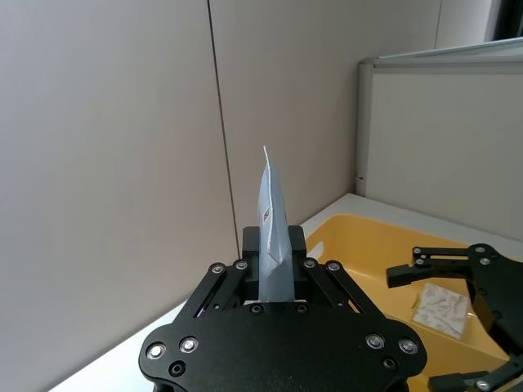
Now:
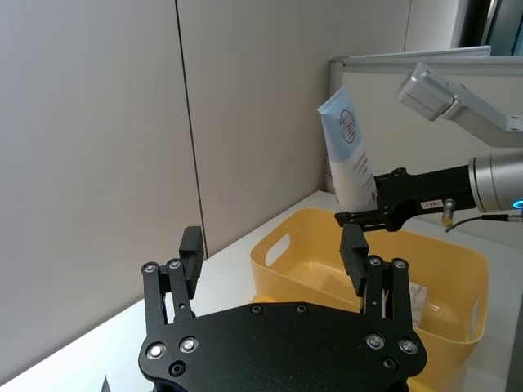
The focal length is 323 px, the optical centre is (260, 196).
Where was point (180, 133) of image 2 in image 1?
[213, 143]
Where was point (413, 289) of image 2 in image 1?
[454, 298]
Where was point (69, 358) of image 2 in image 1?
[114, 363]
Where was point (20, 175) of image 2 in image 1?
[68, 190]
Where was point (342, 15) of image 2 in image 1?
[372, 15]
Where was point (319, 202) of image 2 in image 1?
[351, 207]
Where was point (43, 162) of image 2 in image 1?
[88, 177]
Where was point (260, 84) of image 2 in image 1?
[290, 90]
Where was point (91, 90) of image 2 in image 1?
[131, 106]
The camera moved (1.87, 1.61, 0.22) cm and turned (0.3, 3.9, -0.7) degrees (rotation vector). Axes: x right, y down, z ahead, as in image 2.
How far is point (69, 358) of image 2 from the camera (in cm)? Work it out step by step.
In image 1: (114, 363)
Lens distortion: small
Corrected for the turn = (114, 363) rotated by (-0.3, -3.9, 0.7) degrees = (84, 369)
Parallax in x = 84 - 69 = 15 px
Pixels from centre = 84 - 260 = -176 px
Depth = (focal length * move right - pixels from centre * move ahead) / parallax = (323 * 1.87 - (-176) * 0.22) / 15 = (604.01 - (-38.72)) / 15 = 642.73 / 15 = 42.8 cm
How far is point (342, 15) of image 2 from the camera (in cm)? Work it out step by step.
In image 1: (372, 15)
Lens distortion: small
Corrected for the turn = (372, 15) rotated by (-0.3, -3.9, 0.7) degrees = (350, 22)
Parallax in x = 350 - 342 = 8 px, too small to triangulate
Estimated depth ≈ 75.5 cm
